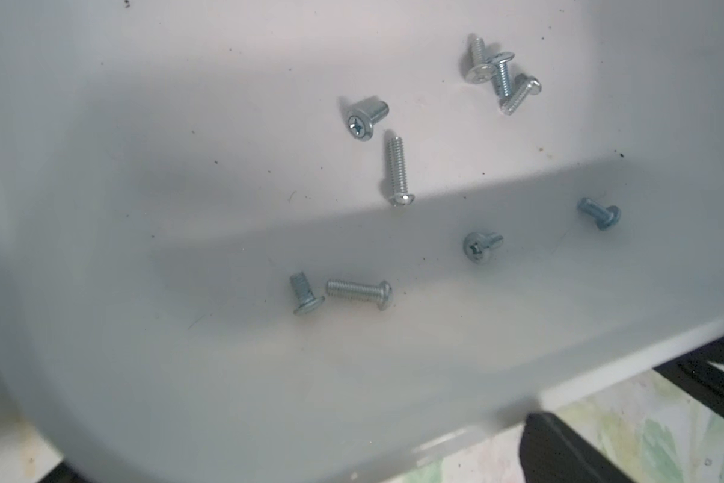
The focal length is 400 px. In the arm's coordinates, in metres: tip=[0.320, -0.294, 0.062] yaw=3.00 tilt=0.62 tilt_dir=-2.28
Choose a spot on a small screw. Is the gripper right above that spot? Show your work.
Small screw: at (349, 290)
Going straight down, the gripper lands at: (289, 358)
Offset right in the image: about 0.022 m
Offset up in the image: about 0.018 m
Image right, in the arm's axes = (cos(yaw), sin(yaw)) = (cos(3.00), sin(3.00)) = (-0.990, 0.141)
Image up, in the arm's axes = (-sin(yaw), cos(yaw)) = (-0.141, -0.990)
Move = offset right * image right + offset up * image up = 0.022 * (-0.990, 0.141) + 0.018 * (-0.141, -0.990) = (-0.024, -0.015) m
New position = tip + move = (0.320, -0.294) + (-0.024, -0.015) = (0.296, -0.309) m
Length of the move = sqrt((-0.024)^2 + (-0.015)^2) = 0.028 m
Lined up (within 0.02 m)? 0.028 >= 0.02, so no
